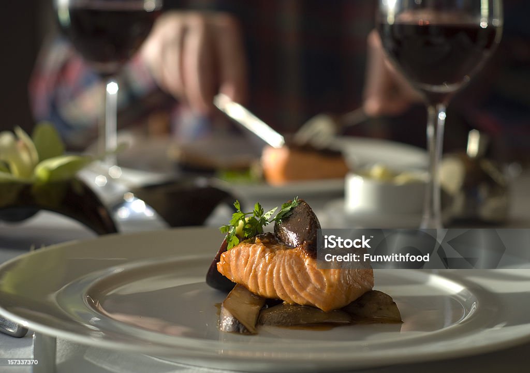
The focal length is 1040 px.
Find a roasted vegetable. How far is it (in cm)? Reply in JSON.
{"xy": [300, 316], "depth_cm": 50.2}
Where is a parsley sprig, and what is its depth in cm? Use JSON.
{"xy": [254, 221], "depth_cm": 55.1}
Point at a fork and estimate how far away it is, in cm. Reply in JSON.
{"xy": [327, 128], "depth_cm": 112.2}
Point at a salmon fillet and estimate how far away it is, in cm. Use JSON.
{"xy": [292, 275], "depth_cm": 51.1}
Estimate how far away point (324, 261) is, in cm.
51.8
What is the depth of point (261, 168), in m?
0.98
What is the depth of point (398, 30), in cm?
66.6
